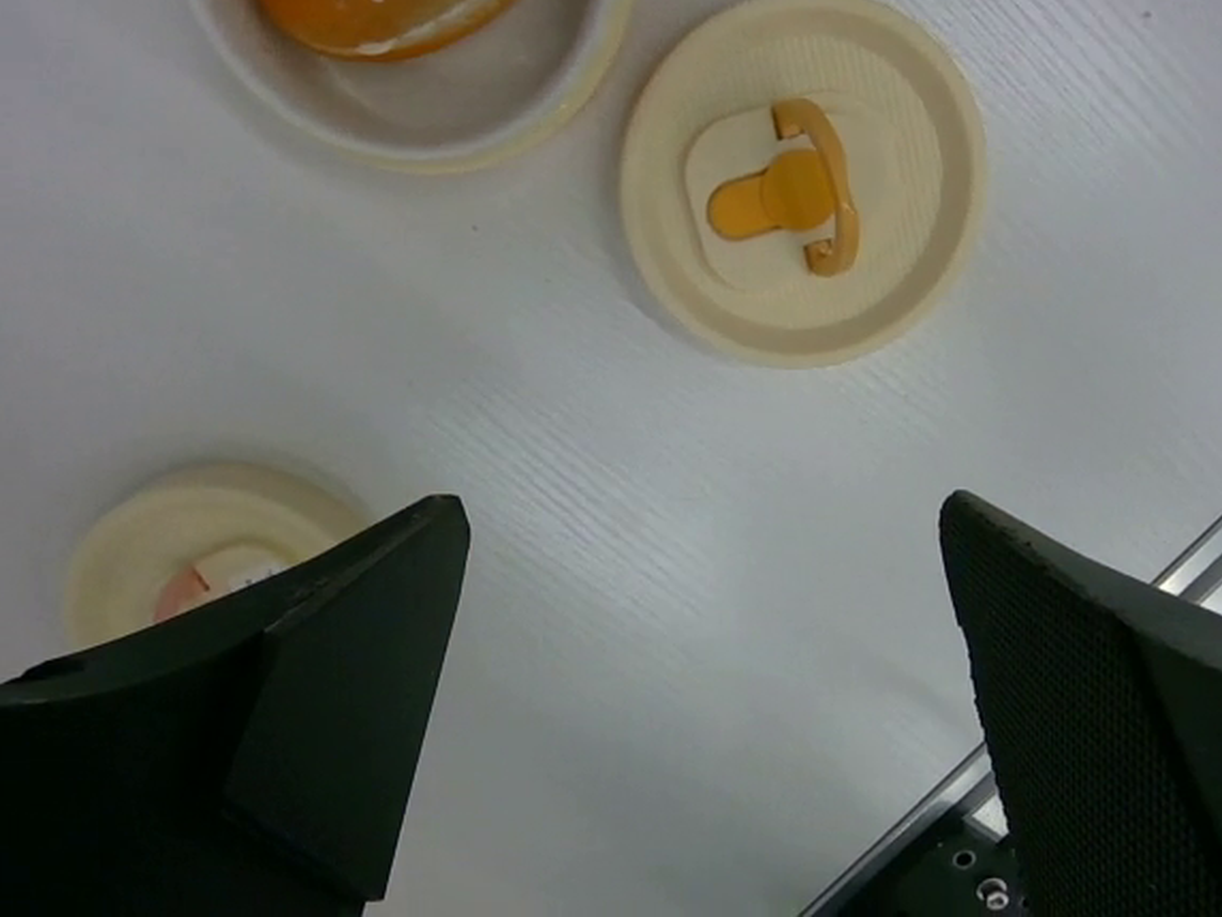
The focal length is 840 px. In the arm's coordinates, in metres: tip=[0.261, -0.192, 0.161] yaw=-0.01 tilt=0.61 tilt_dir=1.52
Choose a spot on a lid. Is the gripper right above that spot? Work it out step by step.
Lid: at (804, 167)
Spot straight below the gripper: (689, 352)
Gap right in the picture ≈ 0.035 m
Gap up in the picture ≈ 0.061 m
Picture right, in the arm's axes = (cos(yaw), sin(yaw)) = (cos(-0.01), sin(-0.01)) = (1.000, -0.010)
Picture up, in the arm's axes = (-sin(yaw), cos(yaw)) = (0.010, 1.000)
Move = gap right · picture right + gap up · picture up = 0.035 · (1.000, -0.010) + 0.061 · (0.010, 1.000) = (0.036, 0.061) m
Goal = tip + move = (0.261, -0.192) + (0.036, 0.061) = (0.297, -0.131) m
Distance to move = √(0.036² + 0.061²) = 0.071 m
Lined up (within 0.02 m)? 0.071 ≥ 0.02, so no
